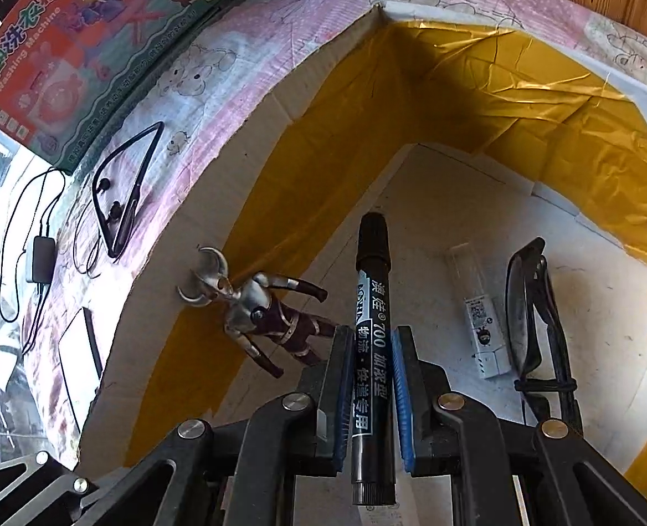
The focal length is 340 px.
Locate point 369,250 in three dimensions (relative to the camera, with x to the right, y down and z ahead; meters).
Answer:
(0.019, -0.005, 0.140)

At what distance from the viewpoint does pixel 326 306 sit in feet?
0.707

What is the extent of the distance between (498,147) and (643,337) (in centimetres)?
15.1

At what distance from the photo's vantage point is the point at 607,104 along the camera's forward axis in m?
0.090

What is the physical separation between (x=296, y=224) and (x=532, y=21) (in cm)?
29.5

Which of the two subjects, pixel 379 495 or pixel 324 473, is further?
pixel 379 495

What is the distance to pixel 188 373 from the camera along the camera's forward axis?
16.7cm

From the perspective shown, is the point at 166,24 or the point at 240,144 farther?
the point at 166,24

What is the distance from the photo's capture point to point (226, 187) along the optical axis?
135 millimetres

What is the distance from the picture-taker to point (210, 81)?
350 millimetres

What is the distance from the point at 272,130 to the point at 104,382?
0.435 ft

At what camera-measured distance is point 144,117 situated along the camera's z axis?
1.265 ft

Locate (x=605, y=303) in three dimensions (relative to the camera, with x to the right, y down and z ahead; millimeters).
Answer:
(167, 27, 152)

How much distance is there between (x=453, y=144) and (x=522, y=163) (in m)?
0.047

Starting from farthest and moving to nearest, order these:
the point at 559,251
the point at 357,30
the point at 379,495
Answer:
1. the point at 559,251
2. the point at 357,30
3. the point at 379,495

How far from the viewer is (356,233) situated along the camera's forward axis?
22.4 centimetres

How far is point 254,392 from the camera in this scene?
21.6cm

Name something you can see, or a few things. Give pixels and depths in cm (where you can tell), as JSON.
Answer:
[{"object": "washing-machine toy carton", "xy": [93, 16]}, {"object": "glasses", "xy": [538, 310]}, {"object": "small white packet", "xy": [482, 326], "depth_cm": 17.1}, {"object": "black marker pen", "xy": [371, 326], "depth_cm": 12.1}, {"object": "box", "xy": [482, 105], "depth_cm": 14.8}]
